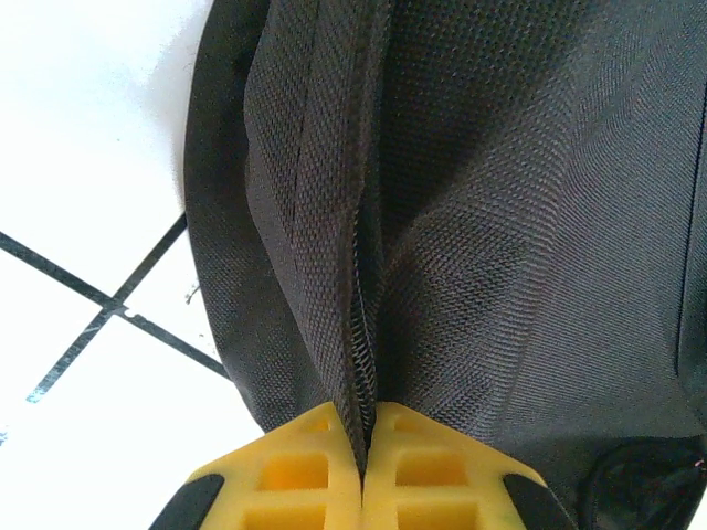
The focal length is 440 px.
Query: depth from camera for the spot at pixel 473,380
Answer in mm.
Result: The depth is 116 millimetres.
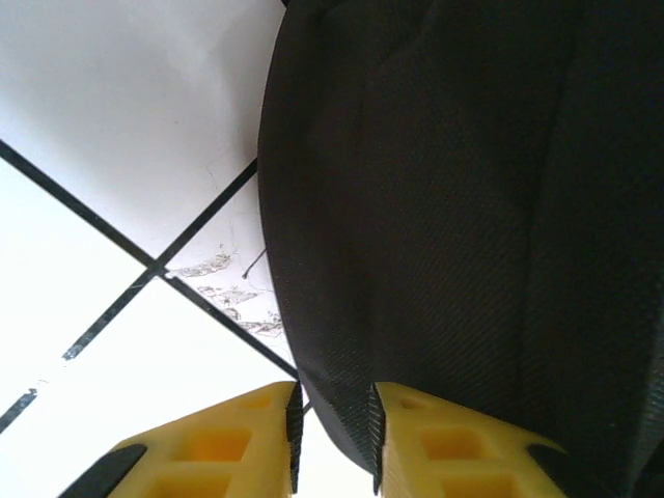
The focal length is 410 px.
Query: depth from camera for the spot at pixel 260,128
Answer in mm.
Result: The depth is 145 millimetres.
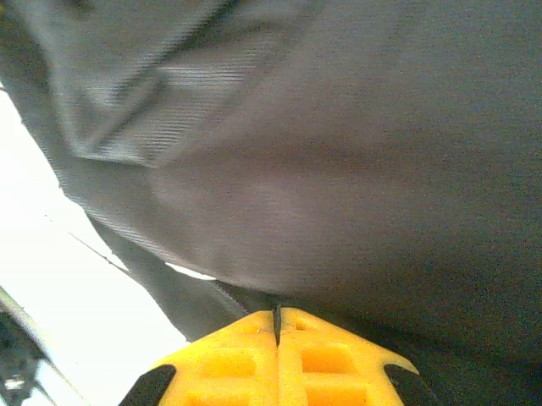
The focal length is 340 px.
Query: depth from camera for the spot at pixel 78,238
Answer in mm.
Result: The depth is 299 millimetres.
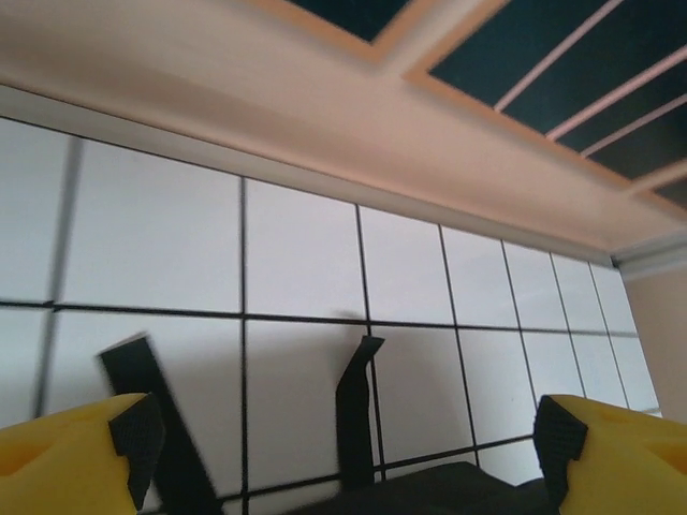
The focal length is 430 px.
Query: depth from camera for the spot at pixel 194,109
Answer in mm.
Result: The depth is 264 millimetres.
